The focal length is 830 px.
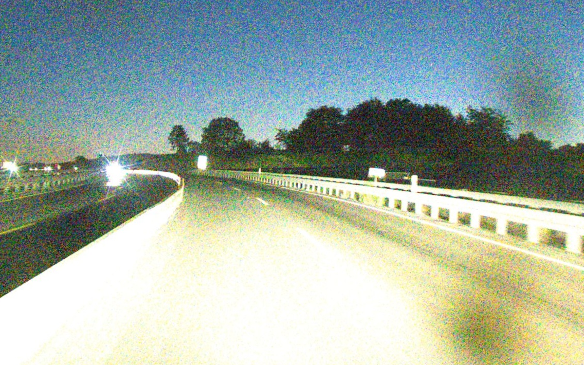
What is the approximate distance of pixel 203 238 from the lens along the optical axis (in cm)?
1663

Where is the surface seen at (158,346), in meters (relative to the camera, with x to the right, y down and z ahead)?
(-1.11, 1.29, 6.86)

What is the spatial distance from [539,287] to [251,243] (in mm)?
6440

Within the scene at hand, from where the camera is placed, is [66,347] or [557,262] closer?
[66,347]

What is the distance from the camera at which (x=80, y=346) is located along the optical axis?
6.84 m

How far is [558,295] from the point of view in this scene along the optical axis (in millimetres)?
9965

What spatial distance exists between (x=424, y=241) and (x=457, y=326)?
874 centimetres

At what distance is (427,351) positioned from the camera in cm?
691

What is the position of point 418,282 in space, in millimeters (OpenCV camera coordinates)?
(1643, 1235, 10872)

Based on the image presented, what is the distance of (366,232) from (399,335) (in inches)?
446

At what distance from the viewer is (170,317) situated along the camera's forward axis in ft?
27.2

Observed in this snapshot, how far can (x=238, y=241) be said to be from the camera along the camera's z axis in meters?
16.0

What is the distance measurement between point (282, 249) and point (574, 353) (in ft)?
27.1

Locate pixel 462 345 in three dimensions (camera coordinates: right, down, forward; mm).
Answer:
(1453, 1327, 7188)

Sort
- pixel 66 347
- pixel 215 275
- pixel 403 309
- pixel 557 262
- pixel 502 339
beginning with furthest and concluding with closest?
pixel 557 262 > pixel 215 275 > pixel 403 309 > pixel 502 339 > pixel 66 347

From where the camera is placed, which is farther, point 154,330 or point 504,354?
point 154,330

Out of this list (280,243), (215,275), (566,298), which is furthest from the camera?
(280,243)

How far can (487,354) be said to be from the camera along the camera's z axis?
6.80 m

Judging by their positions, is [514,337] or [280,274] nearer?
[514,337]

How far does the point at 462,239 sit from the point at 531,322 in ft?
29.8

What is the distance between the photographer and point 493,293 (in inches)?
396

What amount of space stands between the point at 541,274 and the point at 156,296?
5667 mm

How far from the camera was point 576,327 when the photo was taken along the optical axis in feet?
26.3
